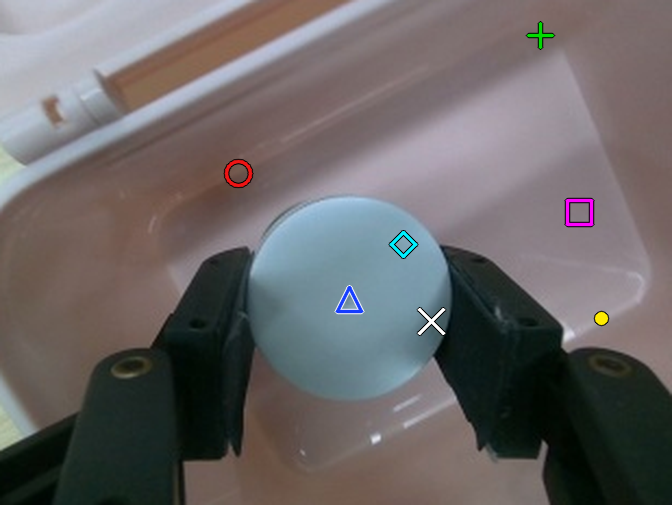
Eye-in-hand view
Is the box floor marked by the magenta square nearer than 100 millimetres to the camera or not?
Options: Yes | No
No
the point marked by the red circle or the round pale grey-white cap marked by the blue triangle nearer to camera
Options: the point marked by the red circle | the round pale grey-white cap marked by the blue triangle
the round pale grey-white cap marked by the blue triangle
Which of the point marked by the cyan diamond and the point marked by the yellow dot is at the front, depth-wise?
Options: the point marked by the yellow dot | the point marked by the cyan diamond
the point marked by the cyan diamond
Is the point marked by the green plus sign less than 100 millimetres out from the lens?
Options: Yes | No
No
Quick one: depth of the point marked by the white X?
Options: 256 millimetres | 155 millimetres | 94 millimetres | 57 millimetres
94 millimetres
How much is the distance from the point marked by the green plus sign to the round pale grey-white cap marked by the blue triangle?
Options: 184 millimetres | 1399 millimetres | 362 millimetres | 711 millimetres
184 millimetres
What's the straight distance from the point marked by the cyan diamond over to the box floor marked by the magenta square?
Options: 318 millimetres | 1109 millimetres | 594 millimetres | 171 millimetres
171 millimetres
